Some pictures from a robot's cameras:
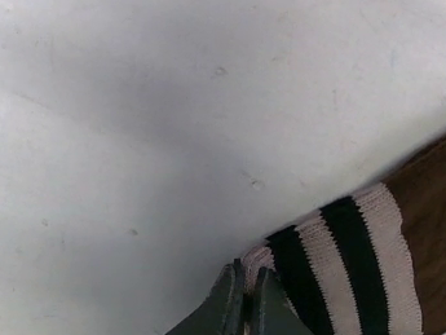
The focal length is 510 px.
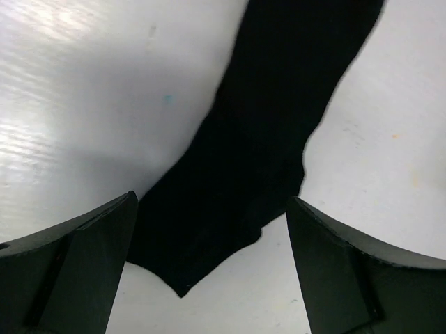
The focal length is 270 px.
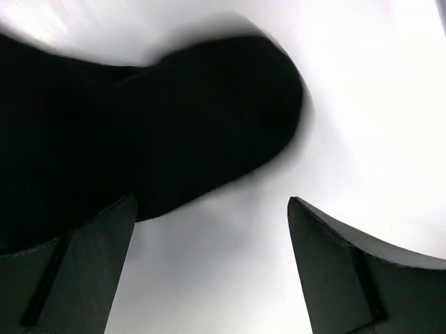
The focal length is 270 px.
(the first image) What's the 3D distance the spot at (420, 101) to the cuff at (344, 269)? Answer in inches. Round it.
The distance is about 2 inches.

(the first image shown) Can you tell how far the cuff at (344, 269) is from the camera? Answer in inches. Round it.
That's 6 inches.

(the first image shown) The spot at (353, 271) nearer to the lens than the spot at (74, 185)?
No.

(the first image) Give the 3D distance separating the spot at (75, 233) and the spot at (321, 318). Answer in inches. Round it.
My estimate is 3 inches.

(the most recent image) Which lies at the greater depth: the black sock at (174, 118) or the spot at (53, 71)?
The black sock at (174, 118).

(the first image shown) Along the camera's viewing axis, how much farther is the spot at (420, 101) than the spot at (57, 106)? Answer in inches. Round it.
Roughly 1 inch.

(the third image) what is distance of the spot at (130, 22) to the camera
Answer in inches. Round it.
It's roughly 5 inches from the lens.

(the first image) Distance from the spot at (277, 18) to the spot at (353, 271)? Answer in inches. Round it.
My estimate is 3 inches.

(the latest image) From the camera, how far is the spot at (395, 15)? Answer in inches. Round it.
That's 8 inches.

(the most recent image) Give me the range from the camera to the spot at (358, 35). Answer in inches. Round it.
That's 7 inches.

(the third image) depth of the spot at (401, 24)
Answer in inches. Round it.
About 8 inches.

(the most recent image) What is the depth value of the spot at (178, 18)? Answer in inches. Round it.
5 inches or so.

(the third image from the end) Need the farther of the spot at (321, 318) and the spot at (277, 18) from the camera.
That's the spot at (321, 318).

